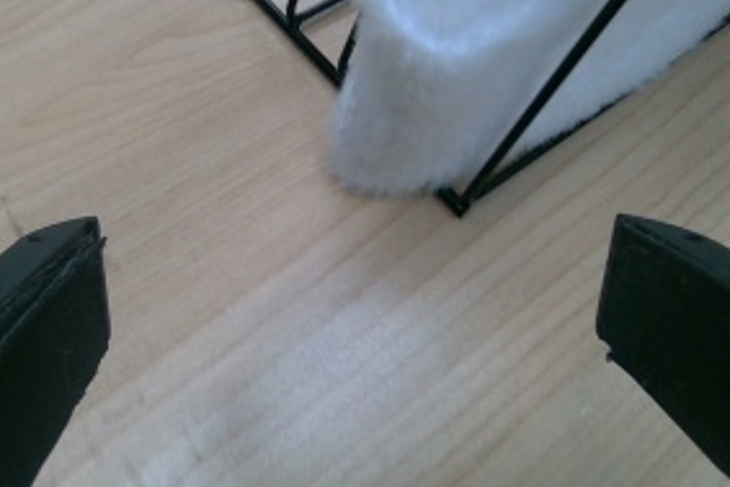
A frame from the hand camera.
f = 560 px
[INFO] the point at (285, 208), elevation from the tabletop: 0.0cm
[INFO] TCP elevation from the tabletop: 5.5cm
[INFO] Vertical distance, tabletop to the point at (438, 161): 1.7cm
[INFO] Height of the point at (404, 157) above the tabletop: 2.0cm
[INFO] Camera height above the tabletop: 16.0cm
